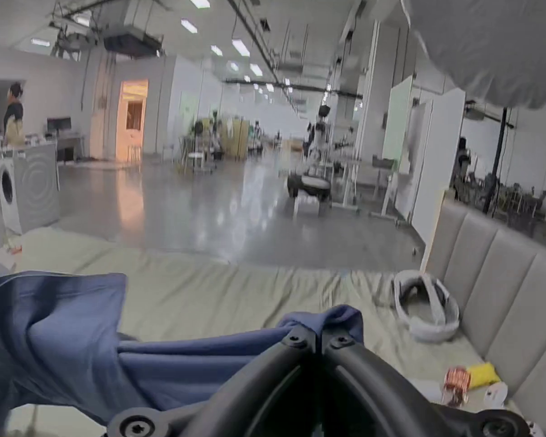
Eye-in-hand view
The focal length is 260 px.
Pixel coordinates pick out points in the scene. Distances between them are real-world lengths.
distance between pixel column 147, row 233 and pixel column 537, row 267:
2.81 m
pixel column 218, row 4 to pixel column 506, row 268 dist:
7.22 m
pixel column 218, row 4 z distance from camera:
4.86 m
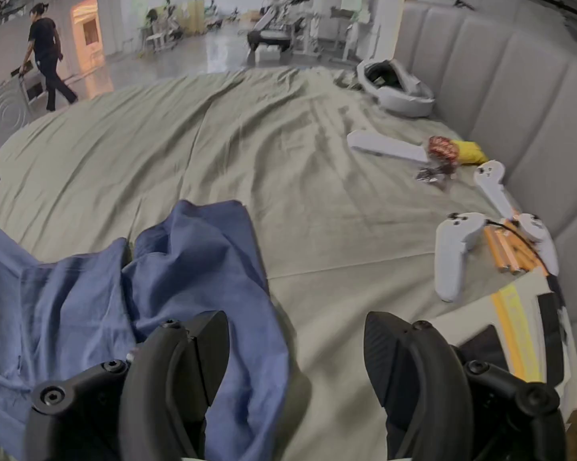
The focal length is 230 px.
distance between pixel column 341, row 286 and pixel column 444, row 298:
0.12 m
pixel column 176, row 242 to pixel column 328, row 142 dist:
0.29 m
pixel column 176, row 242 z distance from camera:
0.21 m
